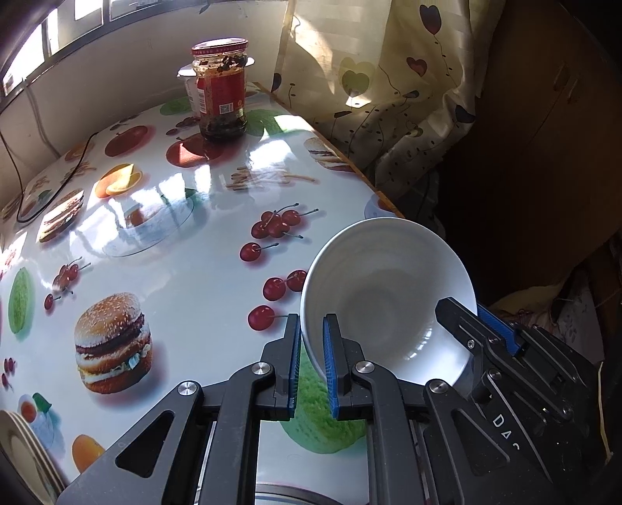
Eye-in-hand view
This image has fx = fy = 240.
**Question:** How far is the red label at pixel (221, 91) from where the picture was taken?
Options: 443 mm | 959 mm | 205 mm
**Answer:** 205 mm

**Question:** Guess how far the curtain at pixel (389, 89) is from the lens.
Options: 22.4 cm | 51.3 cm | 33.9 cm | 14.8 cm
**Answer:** 33.9 cm

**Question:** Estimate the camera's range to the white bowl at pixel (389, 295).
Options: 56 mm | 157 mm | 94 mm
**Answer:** 157 mm

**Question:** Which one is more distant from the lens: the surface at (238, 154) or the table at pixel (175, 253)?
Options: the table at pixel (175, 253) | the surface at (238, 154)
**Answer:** the surface at (238, 154)

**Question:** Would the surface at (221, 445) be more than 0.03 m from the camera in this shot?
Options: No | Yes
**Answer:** Yes

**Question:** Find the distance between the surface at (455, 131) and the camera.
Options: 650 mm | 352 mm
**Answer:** 352 mm

